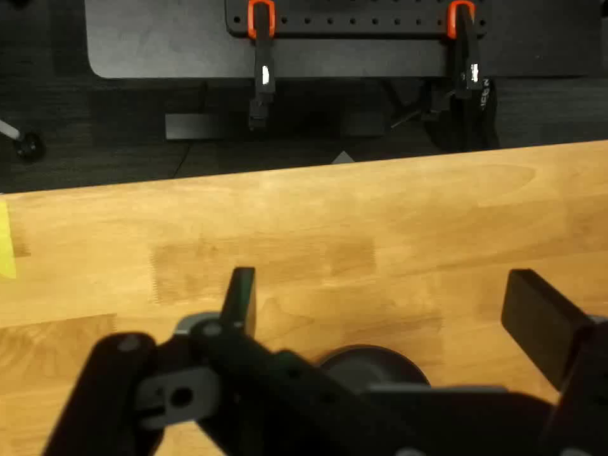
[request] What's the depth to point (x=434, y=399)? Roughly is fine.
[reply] Estimated at 9 cm.
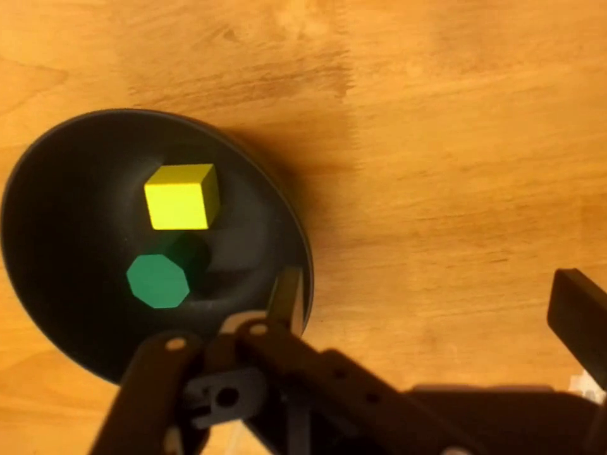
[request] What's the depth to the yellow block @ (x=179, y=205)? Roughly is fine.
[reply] Estimated at 28 cm.
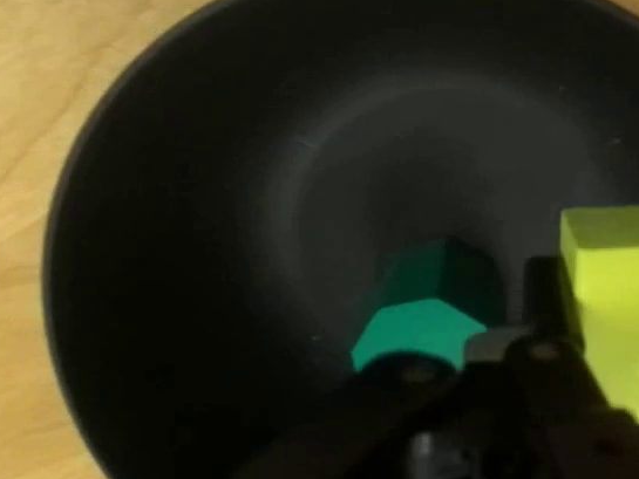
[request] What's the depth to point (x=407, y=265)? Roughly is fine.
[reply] Estimated at 24 cm.
